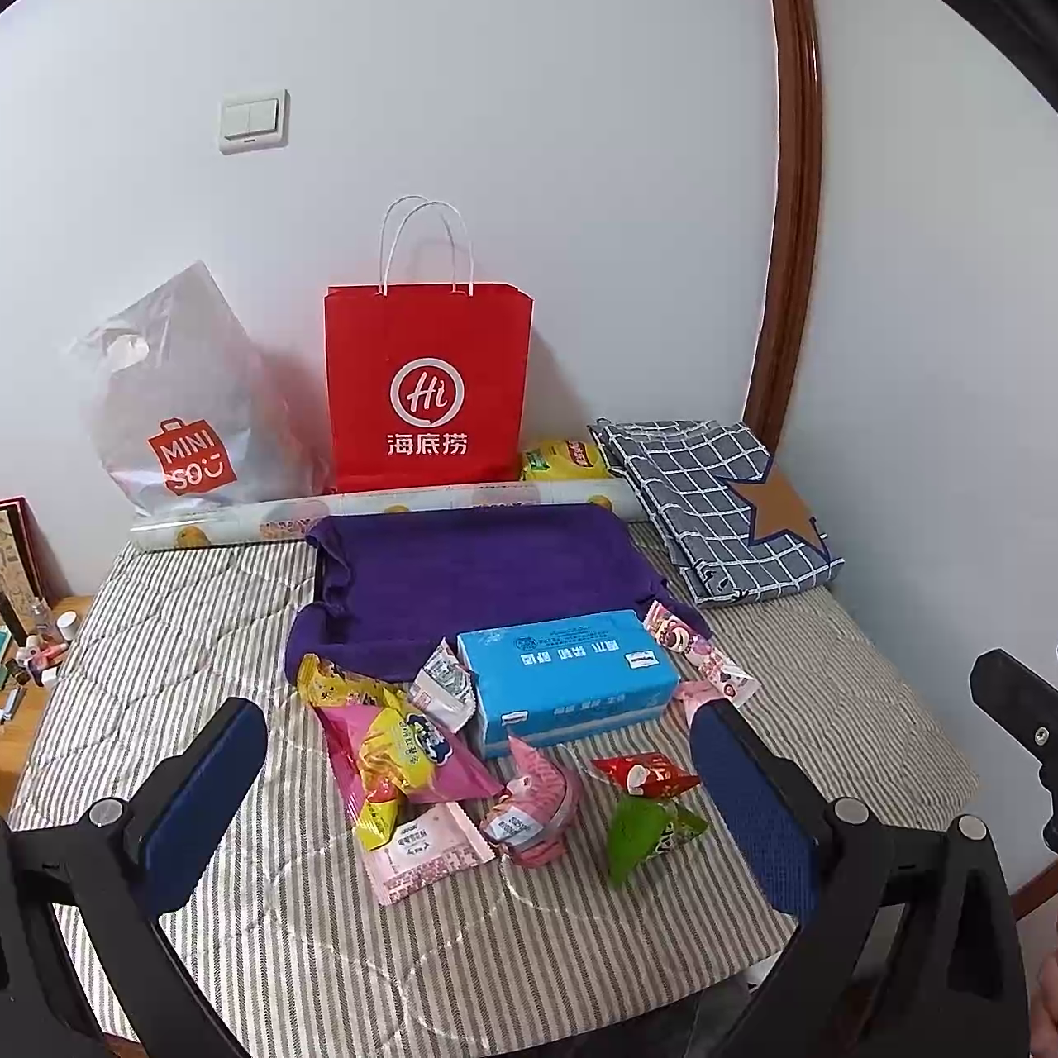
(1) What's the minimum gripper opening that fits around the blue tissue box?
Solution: 9.5 centimeters
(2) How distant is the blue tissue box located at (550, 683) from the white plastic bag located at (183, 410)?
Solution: 45.8 centimeters
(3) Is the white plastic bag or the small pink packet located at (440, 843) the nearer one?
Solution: the small pink packet
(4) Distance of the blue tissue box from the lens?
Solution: 34.9 centimeters
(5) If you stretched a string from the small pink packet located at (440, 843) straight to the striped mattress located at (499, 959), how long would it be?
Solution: 8.6 centimeters
